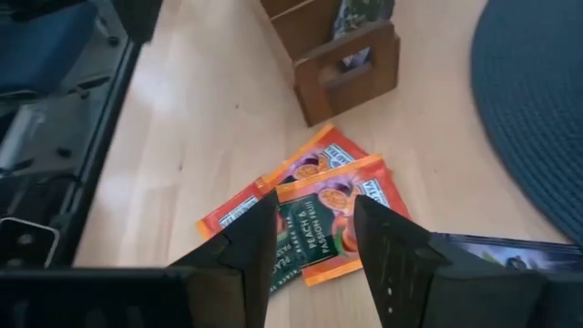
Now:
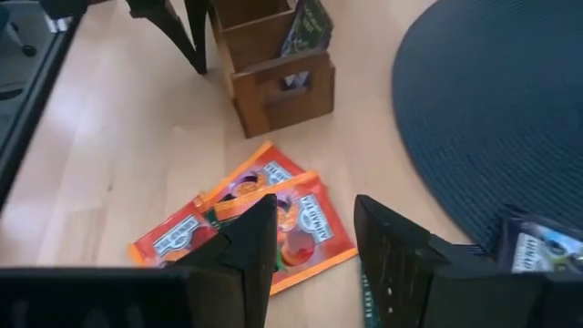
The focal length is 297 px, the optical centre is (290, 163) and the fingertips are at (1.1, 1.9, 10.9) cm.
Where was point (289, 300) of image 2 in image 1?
[354, 284]
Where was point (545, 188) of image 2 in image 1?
out of view
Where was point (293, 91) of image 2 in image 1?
[354, 71]
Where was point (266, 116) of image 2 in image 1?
[328, 101]
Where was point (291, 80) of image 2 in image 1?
[350, 60]
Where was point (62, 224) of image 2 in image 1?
[142, 201]
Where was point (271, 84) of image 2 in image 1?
[331, 67]
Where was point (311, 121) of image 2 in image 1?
[374, 100]
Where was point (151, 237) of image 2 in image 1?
[217, 215]
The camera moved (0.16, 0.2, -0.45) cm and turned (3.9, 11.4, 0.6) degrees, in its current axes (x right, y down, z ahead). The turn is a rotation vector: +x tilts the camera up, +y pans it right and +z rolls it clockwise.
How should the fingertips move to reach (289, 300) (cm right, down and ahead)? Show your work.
In image 1: (354, 284)
Lens distortion: small
With the camera's turn undone = (354, 284) rotated by (-3.9, -11.4, -0.6) degrees = (296, 305)
Parallax in x = 296 - 289 = 7 px, too small to triangulate
Depth ≈ 18.2 cm
Right of the camera = (x - centre x) · depth / focal length = (289 - 290) · 18.2 / 297 = -0.1 cm
Down from the camera = (y - centre y) · depth / focal length = (300 - 163) · 18.2 / 297 = 8.4 cm
Offset = (right, down, depth) - fingertips = (-0.1, 8.4, 18.2) - (1.1, 1.9, 10.9) = (-1.2, 6.5, 7.3) cm
If I closed now, would that point be between the fingertips? no
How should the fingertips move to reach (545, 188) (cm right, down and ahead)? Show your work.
In image 1: out of view, so can't triangulate
Depth ≈ 19.9 cm
Right of the camera ≈ 17.3 cm
Down from the camera ≈ 1.7 cm
Offset = (right, down, depth) - fingertips = (17.3, 1.7, 19.9) - (1.1, 1.9, 10.9) = (16.2, -0.2, 9.0) cm
If I closed now, would that point be between the fingertips? no
